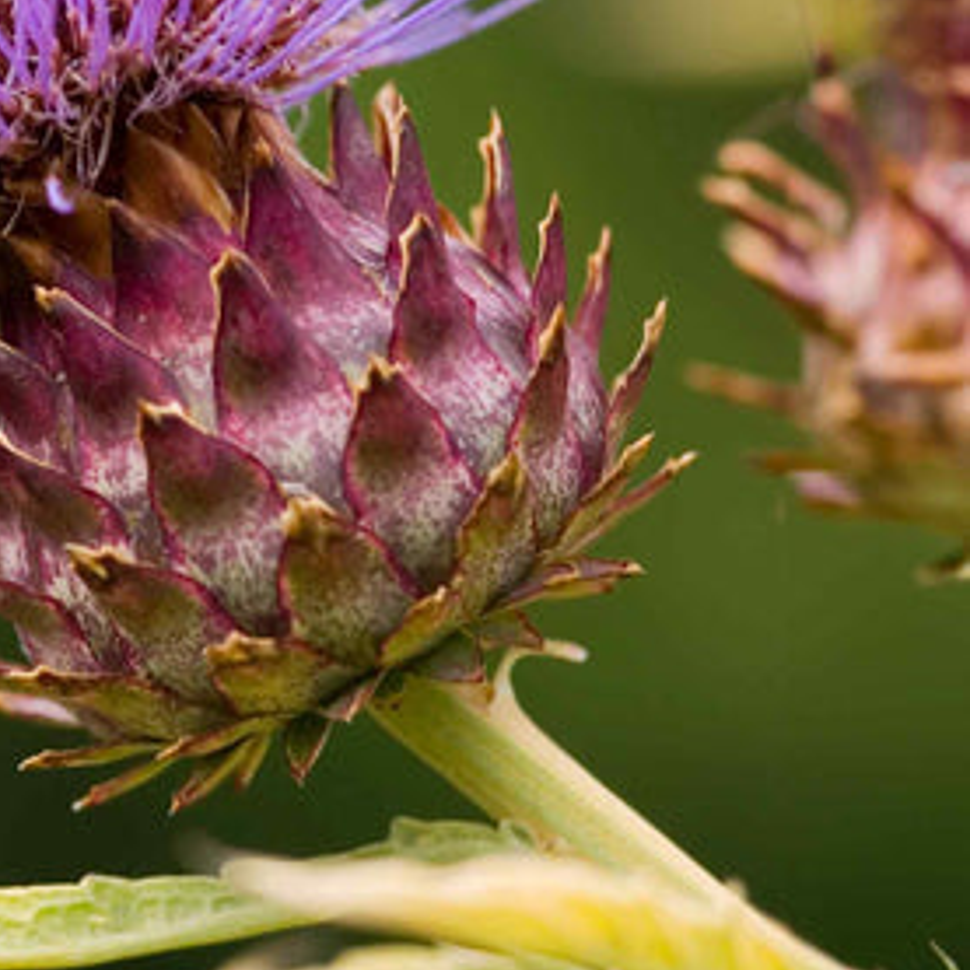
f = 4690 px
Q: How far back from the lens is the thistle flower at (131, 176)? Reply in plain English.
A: Depth: 309 mm.
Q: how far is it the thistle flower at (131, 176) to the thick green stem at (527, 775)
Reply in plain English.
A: I'd say 47 mm.
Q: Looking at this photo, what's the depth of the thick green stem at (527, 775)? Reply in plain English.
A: 299 mm or so.
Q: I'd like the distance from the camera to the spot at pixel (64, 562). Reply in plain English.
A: It's 298 mm away.
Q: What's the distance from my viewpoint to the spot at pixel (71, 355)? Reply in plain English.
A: The depth is 302 mm.
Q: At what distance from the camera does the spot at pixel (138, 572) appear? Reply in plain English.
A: About 291 mm from the camera.
